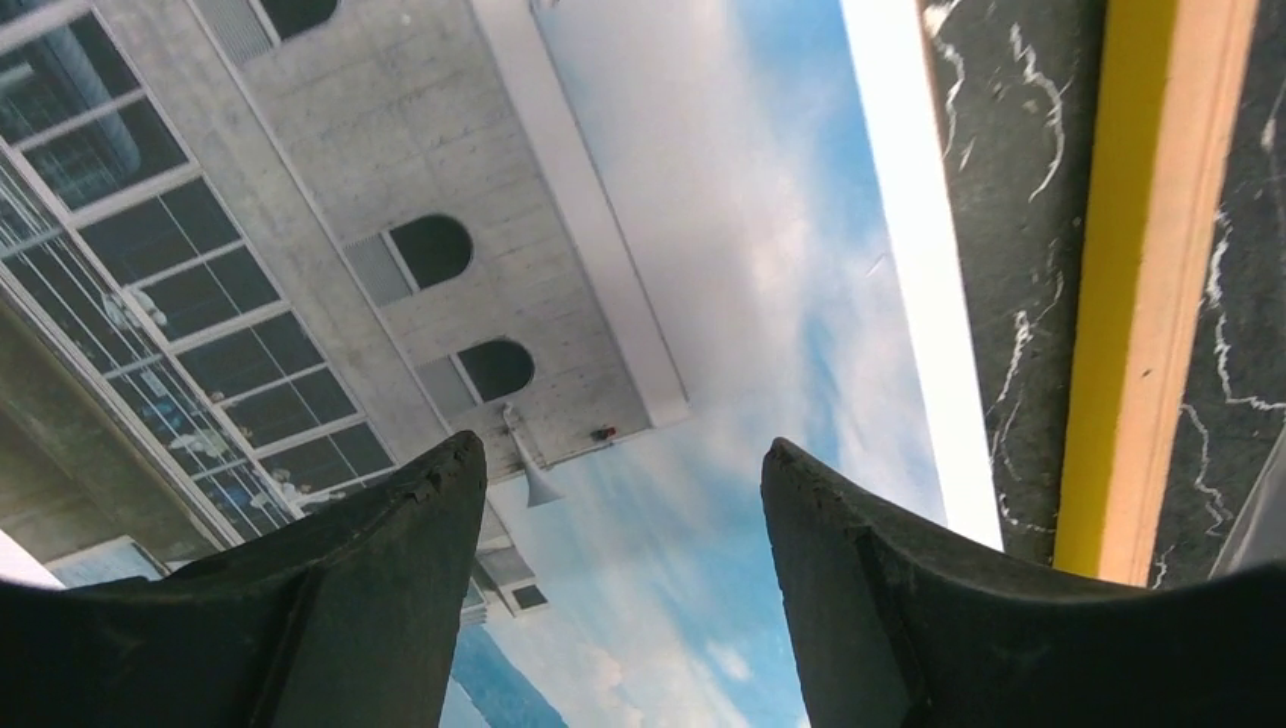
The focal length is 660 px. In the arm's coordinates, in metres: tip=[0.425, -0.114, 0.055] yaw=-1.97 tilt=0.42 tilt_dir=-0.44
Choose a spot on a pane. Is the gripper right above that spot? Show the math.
Pane: at (119, 150)
Going straight down, the gripper lands at: (620, 387)
Gap right in the picture ≈ -0.114 m
Gap up in the picture ≈ 0.062 m
Picture right, in the arm's axes = (cos(yaw), sin(yaw)) = (cos(-1.97), sin(-1.97)) = (-0.389, -0.921)
Picture up, in the arm's axes = (-sin(yaw), cos(yaw)) = (0.921, -0.389)
Move = gap right * picture right + gap up * picture up = -0.114 * (-0.389, -0.921) + 0.062 * (0.921, -0.389) = (0.101, 0.081) m
Goal = tip + move = (0.425, -0.114) + (0.101, 0.081) = (0.526, -0.033) m
Distance to move = sqrt(0.101^2 + 0.081^2) = 0.129 m
Lined up (within 0.02 m)? 0.129 >= 0.02, so no
